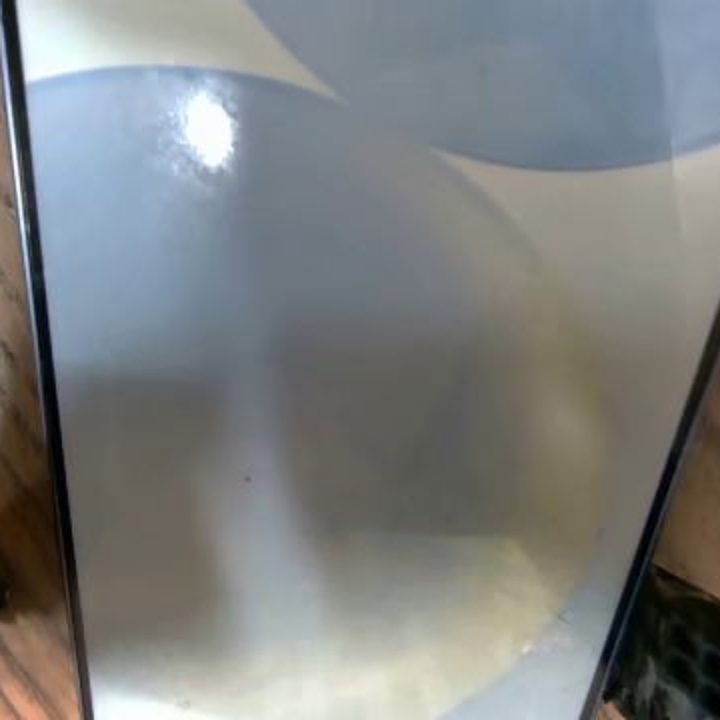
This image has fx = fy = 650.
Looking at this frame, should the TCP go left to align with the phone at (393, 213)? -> nope
